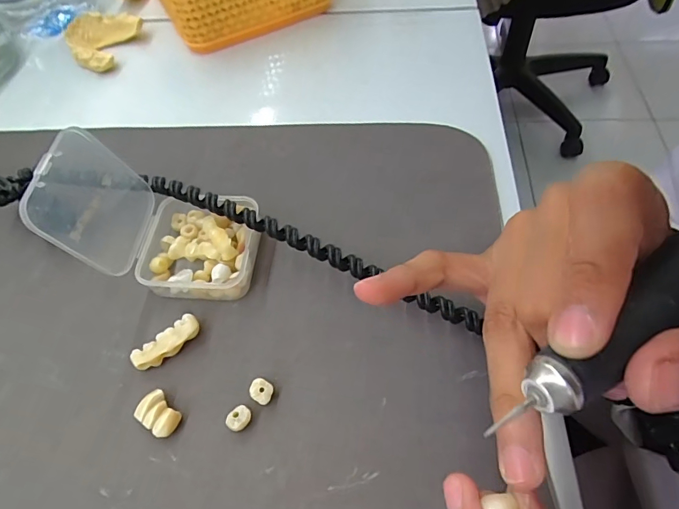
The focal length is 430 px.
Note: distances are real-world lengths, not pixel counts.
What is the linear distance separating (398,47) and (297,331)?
0.858 ft

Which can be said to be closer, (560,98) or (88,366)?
(88,366)

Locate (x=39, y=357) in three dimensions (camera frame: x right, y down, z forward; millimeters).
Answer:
(-144, 50, 205)

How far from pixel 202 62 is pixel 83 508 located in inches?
13.11

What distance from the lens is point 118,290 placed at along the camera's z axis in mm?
220

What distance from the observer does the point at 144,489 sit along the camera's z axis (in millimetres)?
168

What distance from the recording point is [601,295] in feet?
0.353

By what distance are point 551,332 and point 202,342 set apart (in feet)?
0.507

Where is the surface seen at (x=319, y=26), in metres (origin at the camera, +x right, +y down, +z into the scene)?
(-0.017, -0.186, 0.349)

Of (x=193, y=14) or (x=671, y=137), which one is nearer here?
(x=193, y=14)

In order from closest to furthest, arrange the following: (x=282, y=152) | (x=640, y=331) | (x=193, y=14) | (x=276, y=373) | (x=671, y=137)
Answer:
(x=640, y=331) < (x=276, y=373) < (x=282, y=152) < (x=193, y=14) < (x=671, y=137)

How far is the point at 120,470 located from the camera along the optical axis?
0.172 m

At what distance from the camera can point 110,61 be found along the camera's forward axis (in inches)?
12.73

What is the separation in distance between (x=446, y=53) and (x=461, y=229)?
0.196m

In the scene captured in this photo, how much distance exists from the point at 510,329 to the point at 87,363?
0.188 metres

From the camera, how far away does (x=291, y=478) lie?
0.169m

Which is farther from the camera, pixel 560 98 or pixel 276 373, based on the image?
pixel 560 98

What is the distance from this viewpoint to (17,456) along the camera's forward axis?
6.97 inches

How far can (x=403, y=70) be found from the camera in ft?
1.193

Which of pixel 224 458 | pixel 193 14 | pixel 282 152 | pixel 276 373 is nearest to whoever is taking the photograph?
pixel 224 458

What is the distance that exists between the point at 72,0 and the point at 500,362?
1.504 feet

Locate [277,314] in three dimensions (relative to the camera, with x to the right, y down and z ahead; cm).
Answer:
(-3.1, 3.0, 21.2)

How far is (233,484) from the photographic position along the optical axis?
0.168m
